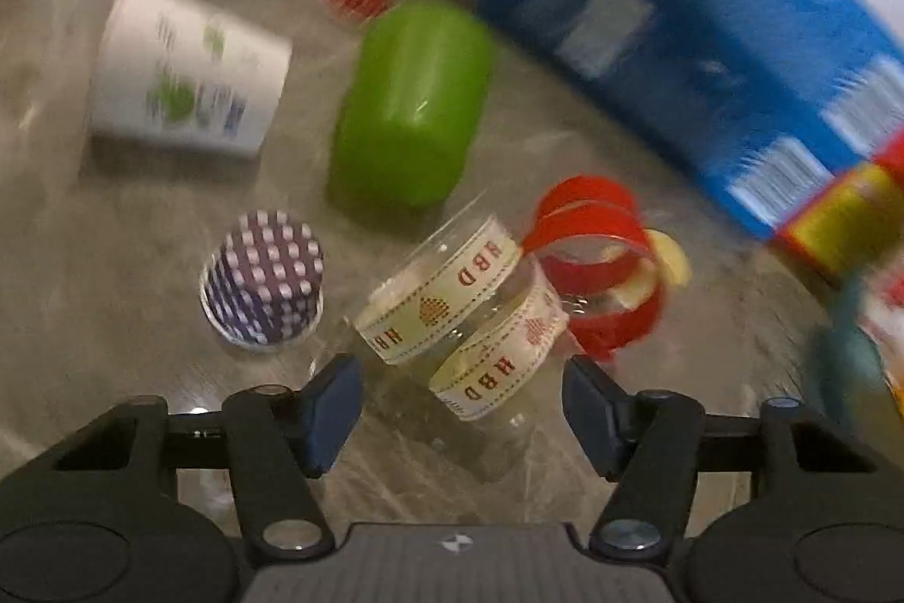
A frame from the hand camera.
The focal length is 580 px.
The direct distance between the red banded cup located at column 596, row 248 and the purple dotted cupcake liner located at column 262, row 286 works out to 13.3 cm.
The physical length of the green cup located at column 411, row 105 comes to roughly 11.3 cm.
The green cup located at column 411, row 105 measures 6.3 cm across.
